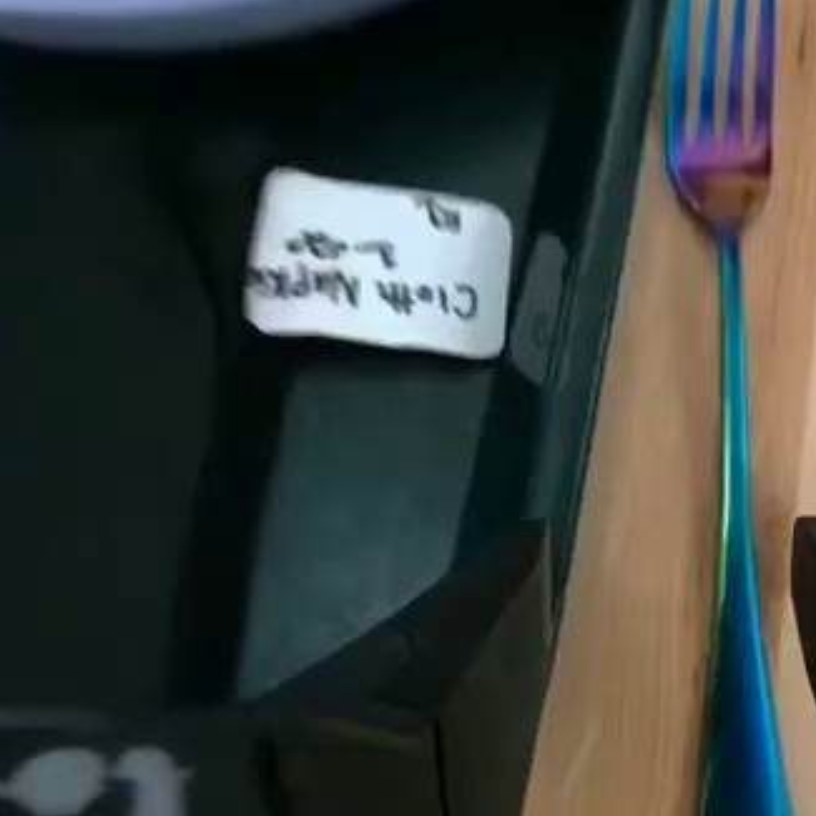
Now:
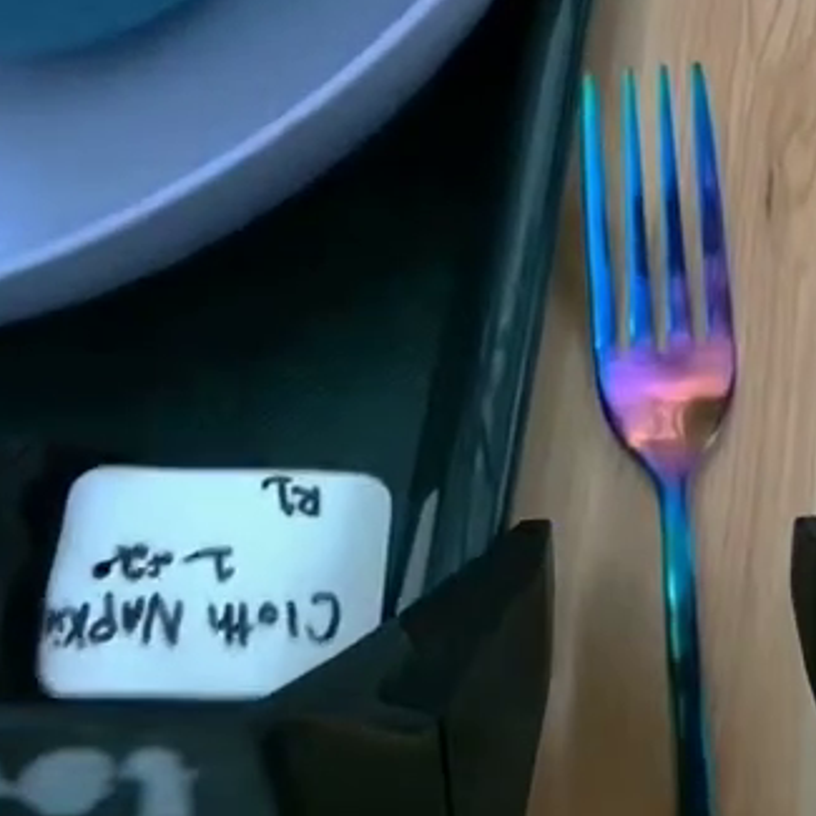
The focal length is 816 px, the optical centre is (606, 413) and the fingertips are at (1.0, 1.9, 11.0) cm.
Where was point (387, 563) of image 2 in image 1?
[510, 274]
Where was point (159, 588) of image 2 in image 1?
[340, 266]
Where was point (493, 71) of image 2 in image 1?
out of view
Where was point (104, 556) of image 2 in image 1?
[293, 237]
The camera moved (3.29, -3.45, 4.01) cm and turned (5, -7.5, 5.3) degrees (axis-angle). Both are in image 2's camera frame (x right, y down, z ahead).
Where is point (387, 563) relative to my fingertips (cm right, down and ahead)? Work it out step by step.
Match in image 1: (510, 274)
Lens distortion: small
With the camera's turn undone = (510, 274) rotated by (-5, 7.5, -5.3) degrees = (609, 352)
Disparity in x = 609 - 387 = 222 px
Pixels from centre = 609 - 606 = 3 px
Depth = (focal length * move right - pixels from centre * move ahead) / disparity = (816 * 3.29 - 3 * 4.01) / 222 = (2684.64 - 12.03) / 222 = 2672.61 / 222 = 12.0 cm
Right of the camera = (x - centre x) * depth / focal length = (387 - 606) * 12.0 / 816 = -3.2 cm
Down from the camera = (y - centre y) * depth / focal length = (563 - 413) * 12.0 / 816 = 2.2 cm
Offset = (right, down, depth) - fingertips = (-3.2, 2.2, 12.0) - (1.0, 1.9, 11.0) = (-4.2, 0.3, 1.0) cm
Would closing now pinch that exact spot? maybe
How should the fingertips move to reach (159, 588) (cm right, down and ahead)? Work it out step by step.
Match in image 1: (340, 266)
Lens distortion: small
With the camera's turn undone = (340, 266) rotated by (-5, 7.5, -5.3) degrees = (447, 361)
Disparity in x = 447 - 159 = 288 px
Pixels from centre = 447 - 606 = -159 px
Depth = (focal length * move right - pixels from centre * move ahead) / disparity = (816 * 3.29 - (-159) * 4.01) / 288 = (2684.64 - (-637.59)) / 288 = 3322.23 / 288 = 11.5 cm
Right of the camera = (x - centre x) * depth / focal length = (159 - 606) * 11.5 / 816 = -6.3 cm
Down from the camera = (y - centre y) * depth / focal length = (588 - 413) * 11.5 / 816 = 2.5 cm
Offset = (right, down, depth) - fingertips = (-6.3, 2.5, 11.5) - (1.0, 1.9, 11.0) = (-7.3, 0.6, 0.5) cm
Would closing now pinch that exact spot? no
